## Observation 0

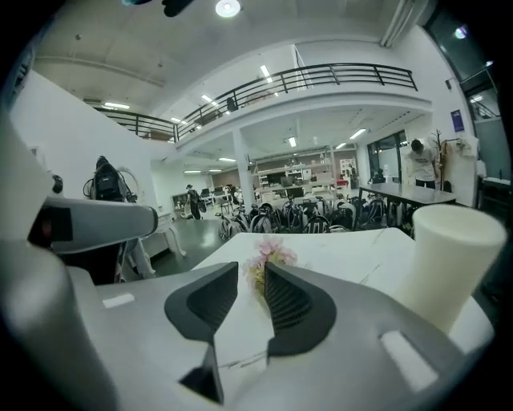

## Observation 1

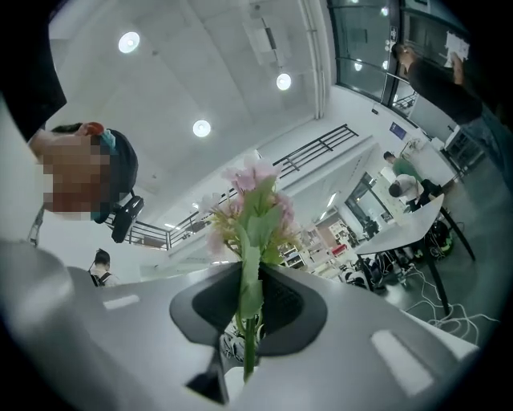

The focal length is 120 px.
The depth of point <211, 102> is 3.26 metres.
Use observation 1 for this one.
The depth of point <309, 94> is 3.40 metres.
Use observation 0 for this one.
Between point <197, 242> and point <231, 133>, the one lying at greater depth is point <231, 133>.
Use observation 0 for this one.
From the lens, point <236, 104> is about 2.71 metres away.
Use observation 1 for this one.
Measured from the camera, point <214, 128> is 4.01 metres away.
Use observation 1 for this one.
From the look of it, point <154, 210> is 4.83 metres from the camera.
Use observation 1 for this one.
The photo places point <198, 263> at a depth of 4.49 metres.
